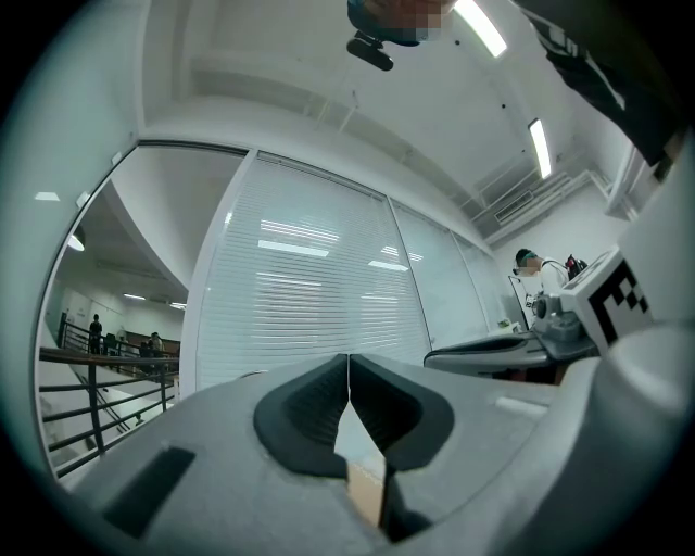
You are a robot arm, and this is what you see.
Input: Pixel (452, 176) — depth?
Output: Pixel (452, 176) sits 214.3 cm from the camera.
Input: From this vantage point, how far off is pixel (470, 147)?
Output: The z-distance from the camera to pixel (470, 147) is 167.7 cm.
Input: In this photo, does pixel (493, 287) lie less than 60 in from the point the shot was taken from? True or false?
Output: False
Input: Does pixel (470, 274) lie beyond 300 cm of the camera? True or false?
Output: False
